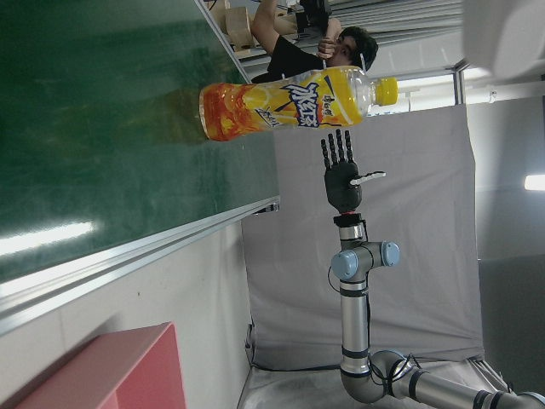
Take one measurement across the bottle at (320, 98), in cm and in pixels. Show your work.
True span ≈ 21.6 cm
Edge pixels: (200, 114), (397, 89)
Span in pixels = sqrt((397 - 200)^2 + (114 - 89)^2) = 199 px
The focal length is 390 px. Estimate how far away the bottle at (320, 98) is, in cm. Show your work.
Distance from the camera = focal length * true span / span in pixels = 390 * 21.6 / 199 = 42.3 cm
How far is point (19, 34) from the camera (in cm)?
16.1
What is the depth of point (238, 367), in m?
1.329
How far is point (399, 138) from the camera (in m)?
1.532
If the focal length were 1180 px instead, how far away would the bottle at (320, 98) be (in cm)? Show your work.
Distance from the camera = focal length * true span / span in pixels = 1180 * 21.6 / 199 = 128.1 cm
